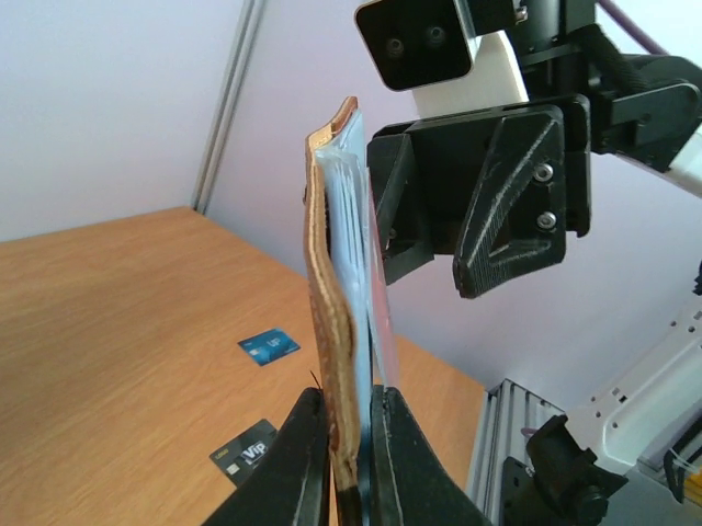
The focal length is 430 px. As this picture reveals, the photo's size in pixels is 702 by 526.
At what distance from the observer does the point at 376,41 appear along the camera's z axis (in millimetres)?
179

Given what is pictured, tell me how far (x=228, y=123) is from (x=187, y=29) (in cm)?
20.0

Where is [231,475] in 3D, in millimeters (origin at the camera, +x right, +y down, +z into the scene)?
(-117, 218, 431)

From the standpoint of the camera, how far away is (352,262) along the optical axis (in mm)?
88

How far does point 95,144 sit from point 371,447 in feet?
2.399

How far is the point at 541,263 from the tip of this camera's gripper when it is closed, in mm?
118

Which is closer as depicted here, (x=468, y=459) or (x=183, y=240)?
(x=468, y=459)

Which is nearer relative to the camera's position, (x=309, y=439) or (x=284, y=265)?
(x=309, y=439)

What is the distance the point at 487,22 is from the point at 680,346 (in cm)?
39.1

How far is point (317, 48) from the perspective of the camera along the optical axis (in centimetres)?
76.9

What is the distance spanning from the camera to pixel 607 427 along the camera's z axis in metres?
0.428

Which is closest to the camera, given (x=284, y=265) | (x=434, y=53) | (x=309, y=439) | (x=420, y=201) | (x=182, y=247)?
(x=309, y=439)

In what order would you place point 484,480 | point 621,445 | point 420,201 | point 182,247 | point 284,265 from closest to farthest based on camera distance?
point 420,201, point 621,445, point 484,480, point 182,247, point 284,265

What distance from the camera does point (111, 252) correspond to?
672mm

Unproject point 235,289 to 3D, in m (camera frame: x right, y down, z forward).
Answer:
(-0.188, 0.050, 0.719)

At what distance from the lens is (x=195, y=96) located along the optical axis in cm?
78.7

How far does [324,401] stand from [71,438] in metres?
0.432

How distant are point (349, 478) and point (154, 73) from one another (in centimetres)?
76.2

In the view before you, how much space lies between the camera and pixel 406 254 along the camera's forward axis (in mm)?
197

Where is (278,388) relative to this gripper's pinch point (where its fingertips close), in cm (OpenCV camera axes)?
(-9.1, 13.4, 46.5)

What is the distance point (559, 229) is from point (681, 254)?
24.54 inches

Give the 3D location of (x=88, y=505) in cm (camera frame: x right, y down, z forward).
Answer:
(-21.9, 20.8, 35.9)

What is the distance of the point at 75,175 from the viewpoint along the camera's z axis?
0.650 m

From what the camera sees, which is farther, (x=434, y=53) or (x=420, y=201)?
(x=420, y=201)

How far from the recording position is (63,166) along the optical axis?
0.624 metres

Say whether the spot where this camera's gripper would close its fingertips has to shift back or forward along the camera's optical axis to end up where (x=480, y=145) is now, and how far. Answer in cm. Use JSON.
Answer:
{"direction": "forward", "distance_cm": 9.1}

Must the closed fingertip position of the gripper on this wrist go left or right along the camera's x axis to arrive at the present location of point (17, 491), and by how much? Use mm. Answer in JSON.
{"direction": "left", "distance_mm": 271}
